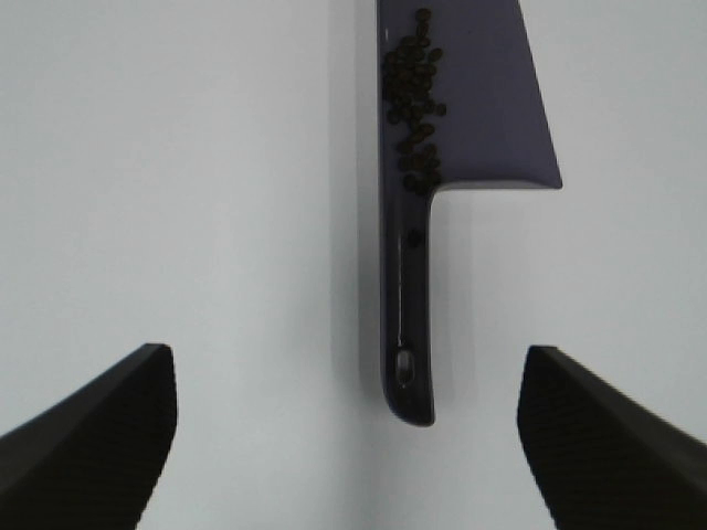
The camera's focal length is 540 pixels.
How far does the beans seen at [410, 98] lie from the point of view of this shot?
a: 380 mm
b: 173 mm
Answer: a
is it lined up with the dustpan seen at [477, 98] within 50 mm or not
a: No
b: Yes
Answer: a
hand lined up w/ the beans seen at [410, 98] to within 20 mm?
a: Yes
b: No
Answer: b
